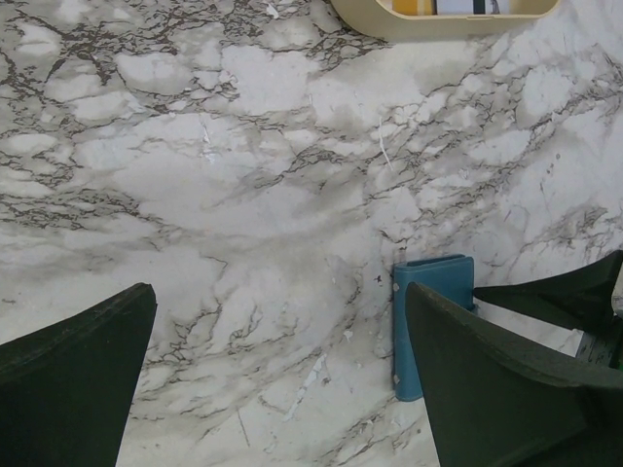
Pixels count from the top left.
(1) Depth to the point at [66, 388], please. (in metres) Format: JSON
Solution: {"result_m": 0.089}
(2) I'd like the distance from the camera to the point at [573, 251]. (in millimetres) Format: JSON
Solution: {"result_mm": 425}
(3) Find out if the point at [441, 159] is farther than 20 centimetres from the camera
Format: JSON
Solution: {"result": true}
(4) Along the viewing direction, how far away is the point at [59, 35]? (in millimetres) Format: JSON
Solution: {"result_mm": 211}
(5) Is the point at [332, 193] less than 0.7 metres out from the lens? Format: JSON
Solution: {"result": true}
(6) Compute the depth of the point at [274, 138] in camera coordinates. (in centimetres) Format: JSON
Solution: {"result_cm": 26.9}
